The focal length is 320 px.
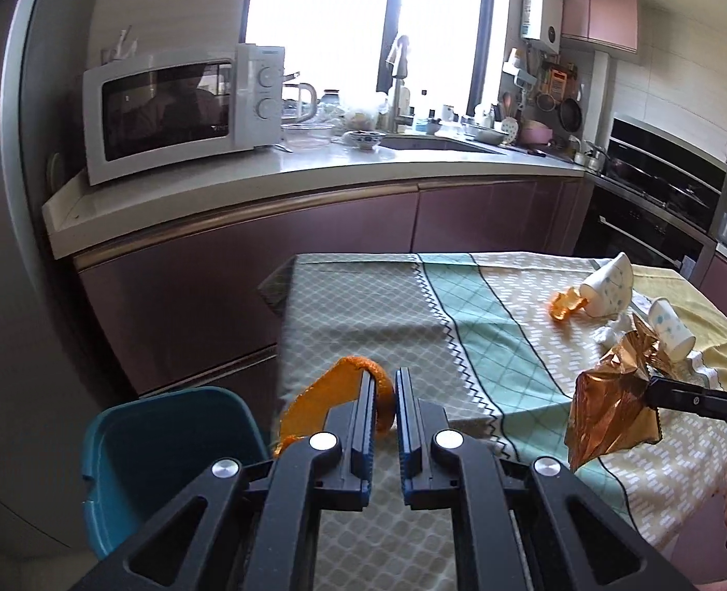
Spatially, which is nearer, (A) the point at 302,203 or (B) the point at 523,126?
(A) the point at 302,203

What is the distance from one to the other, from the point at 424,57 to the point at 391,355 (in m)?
1.625

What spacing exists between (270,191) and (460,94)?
161.8 centimetres

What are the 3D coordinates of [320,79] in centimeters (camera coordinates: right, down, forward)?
(-18.2, -85.0, 104.7)

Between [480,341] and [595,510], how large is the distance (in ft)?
0.918

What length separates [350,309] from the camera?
1.116ft

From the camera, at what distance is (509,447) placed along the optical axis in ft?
0.675

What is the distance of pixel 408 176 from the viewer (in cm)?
67.5

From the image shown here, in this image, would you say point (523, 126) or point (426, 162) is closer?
point (426, 162)

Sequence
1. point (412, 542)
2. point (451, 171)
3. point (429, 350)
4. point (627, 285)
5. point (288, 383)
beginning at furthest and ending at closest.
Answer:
point (451, 171) > point (627, 285) > point (429, 350) > point (288, 383) > point (412, 542)

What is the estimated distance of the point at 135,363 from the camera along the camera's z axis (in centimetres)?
48.3

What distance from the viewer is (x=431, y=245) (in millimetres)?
853

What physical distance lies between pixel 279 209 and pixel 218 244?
0.122 m

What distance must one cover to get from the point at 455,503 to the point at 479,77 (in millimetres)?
2109

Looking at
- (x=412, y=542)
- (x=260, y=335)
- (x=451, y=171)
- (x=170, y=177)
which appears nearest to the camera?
(x=412, y=542)

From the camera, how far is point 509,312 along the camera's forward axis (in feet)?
1.183

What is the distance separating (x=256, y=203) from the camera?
1.659 ft

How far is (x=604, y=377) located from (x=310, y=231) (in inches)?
21.31

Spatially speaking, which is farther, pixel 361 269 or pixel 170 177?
pixel 170 177

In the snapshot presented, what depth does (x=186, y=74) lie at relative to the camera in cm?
44.3

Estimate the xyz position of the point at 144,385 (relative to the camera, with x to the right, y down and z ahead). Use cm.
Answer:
(-44.5, 17.8, 51.5)

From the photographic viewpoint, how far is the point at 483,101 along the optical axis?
5.213ft

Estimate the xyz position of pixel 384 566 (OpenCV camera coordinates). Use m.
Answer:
(0.009, 0.160, 0.138)
